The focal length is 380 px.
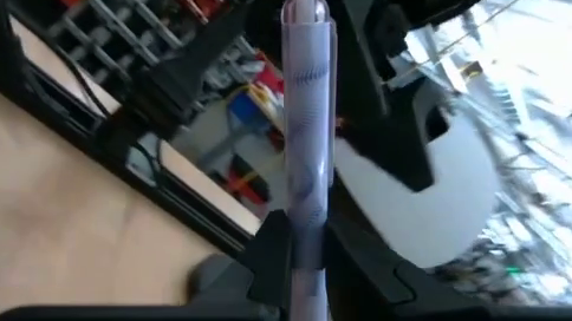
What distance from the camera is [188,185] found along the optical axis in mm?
633

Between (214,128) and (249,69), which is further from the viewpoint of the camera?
(214,128)

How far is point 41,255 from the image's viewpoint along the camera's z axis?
348 mm

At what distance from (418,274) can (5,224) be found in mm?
389

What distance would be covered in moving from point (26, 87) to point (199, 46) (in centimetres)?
21.4

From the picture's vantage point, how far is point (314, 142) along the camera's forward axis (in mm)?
92

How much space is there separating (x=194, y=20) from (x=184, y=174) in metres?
1.53

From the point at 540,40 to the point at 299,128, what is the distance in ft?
14.85

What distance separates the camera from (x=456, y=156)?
0.42 m

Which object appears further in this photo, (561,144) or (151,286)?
(561,144)

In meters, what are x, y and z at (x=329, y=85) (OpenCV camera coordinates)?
(0.010, -0.018, 0.092)

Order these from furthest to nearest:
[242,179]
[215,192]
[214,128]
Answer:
1. [214,128]
2. [242,179]
3. [215,192]

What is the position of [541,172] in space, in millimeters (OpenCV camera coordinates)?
(3116, 152, 4789)

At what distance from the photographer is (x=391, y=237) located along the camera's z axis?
0.41 m

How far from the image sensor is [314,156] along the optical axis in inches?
3.65

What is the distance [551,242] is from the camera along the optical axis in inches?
187.29

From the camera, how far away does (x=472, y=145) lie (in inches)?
16.95
